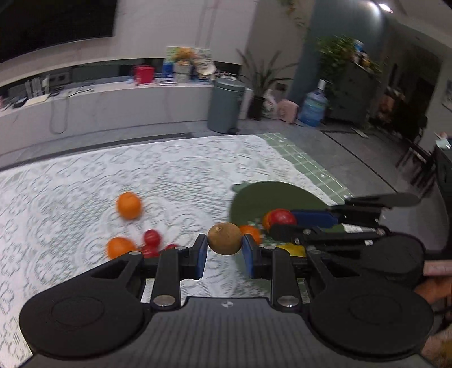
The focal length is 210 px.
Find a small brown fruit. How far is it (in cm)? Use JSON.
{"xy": [225, 235], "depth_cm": 14.9}
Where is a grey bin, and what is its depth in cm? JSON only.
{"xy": [228, 92], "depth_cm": 139.2}
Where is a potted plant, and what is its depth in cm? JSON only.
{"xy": [182, 59], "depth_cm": 143.1}
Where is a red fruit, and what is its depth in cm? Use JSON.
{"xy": [152, 239], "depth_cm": 28.7}
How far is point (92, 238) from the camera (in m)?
0.283
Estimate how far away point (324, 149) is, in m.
1.836
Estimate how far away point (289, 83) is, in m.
2.191
